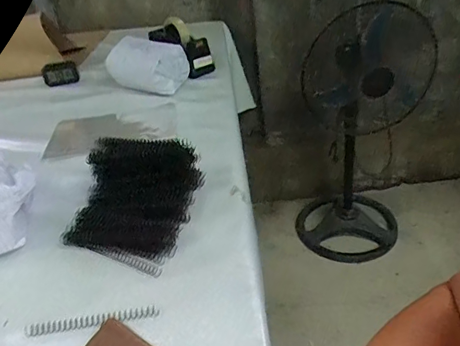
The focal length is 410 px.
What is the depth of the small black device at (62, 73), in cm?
111.4
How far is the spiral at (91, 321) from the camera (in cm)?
47.6
